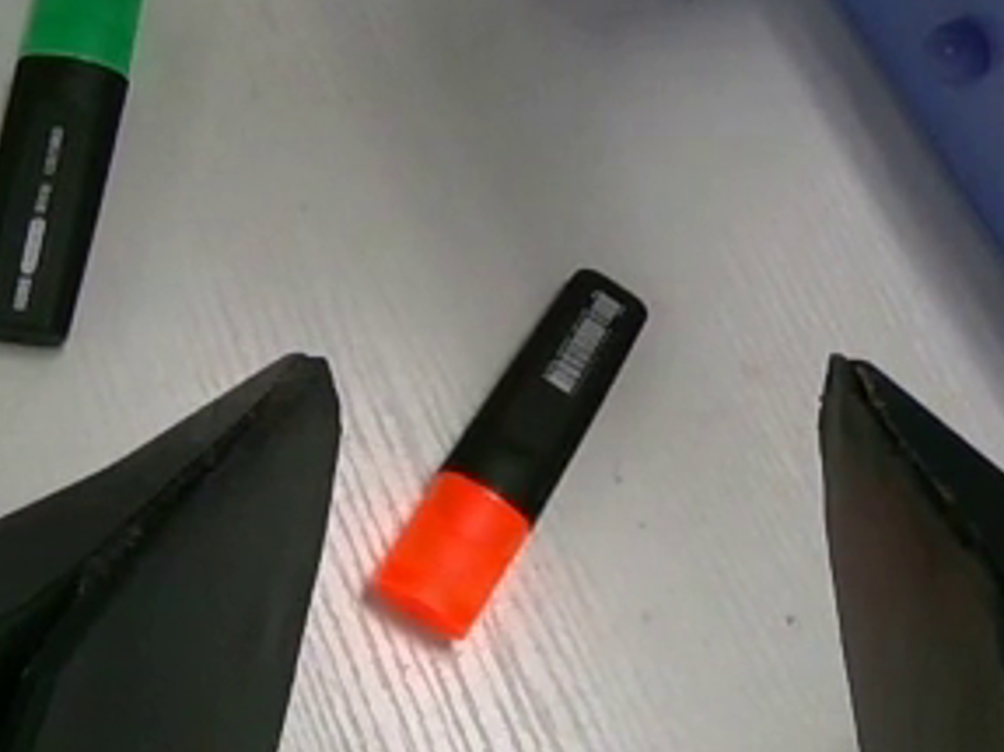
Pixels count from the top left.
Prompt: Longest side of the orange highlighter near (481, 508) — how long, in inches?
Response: 4

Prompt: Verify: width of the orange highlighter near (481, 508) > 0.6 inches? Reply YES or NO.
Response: YES

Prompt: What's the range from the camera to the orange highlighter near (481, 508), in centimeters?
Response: 33

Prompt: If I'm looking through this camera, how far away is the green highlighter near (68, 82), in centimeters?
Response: 35

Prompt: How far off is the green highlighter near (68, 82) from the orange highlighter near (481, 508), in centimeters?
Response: 15

